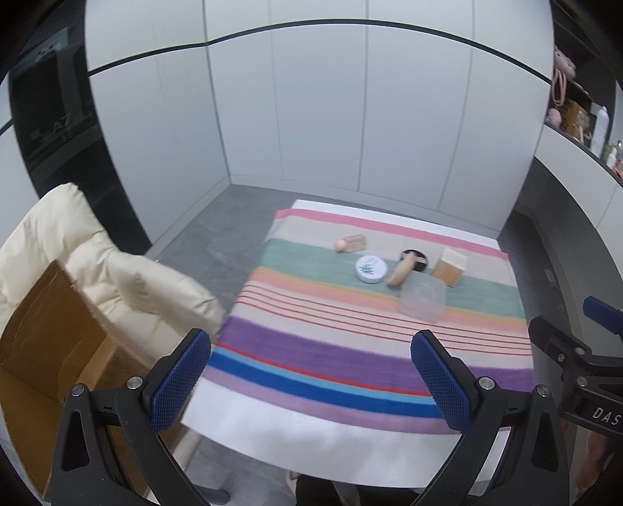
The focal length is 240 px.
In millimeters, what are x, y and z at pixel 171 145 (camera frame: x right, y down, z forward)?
(-708, -603, 971)

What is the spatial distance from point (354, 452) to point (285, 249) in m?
0.37

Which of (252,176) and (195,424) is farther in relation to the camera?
(252,176)

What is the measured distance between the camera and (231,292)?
95.2cm

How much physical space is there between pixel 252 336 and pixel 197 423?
0.16 metres

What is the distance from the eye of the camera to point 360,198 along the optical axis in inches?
51.26

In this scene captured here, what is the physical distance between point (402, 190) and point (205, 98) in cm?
124.2

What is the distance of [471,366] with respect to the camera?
0.28 metres

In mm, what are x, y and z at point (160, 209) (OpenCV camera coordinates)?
(-776, -278, 1050)

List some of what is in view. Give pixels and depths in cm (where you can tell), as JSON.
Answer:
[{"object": "small pink bottle", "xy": [350, 243], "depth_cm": 44.7}, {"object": "tan cube box", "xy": [450, 267], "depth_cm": 36.5}, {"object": "white round tin", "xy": [370, 268], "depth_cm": 40.6}, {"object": "cardboard box", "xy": [51, 350]}, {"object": "striped cloth", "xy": [350, 350], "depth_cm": 32.4}, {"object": "cream padded jacket", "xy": [116, 268], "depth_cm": 36.9}]

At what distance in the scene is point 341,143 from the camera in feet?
3.63

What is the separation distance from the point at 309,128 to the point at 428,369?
125.8 centimetres

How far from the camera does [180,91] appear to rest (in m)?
0.86

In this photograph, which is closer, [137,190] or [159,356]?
[159,356]

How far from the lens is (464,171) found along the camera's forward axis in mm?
937

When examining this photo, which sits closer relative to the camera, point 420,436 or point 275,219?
point 420,436

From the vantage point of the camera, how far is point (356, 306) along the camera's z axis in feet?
1.22

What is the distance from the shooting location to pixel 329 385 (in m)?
0.29
